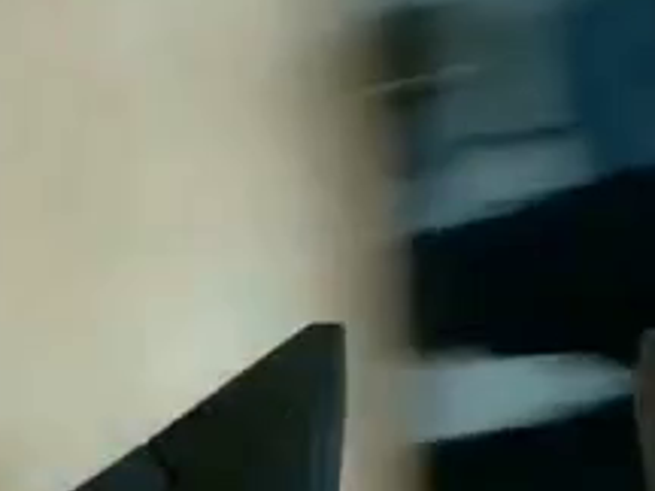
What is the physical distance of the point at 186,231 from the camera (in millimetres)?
458

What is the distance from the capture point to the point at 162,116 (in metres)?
0.464

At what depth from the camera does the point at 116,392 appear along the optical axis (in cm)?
39.6

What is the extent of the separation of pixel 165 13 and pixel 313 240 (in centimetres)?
14.6

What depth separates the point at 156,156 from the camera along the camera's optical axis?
0.452 meters

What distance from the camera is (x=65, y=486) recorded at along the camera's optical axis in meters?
0.364

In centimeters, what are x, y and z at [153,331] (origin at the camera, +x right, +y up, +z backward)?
(-7.2, -3.6, -42.1)

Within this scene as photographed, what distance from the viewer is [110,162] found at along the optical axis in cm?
42.7

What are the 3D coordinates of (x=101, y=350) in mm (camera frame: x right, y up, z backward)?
(-88, -41, -394)

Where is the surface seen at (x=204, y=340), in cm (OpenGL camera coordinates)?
(-5.4, -4.2, -44.8)

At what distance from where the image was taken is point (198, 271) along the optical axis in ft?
1.499

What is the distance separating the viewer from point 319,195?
56.5 cm

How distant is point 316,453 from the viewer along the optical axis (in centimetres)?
8.8
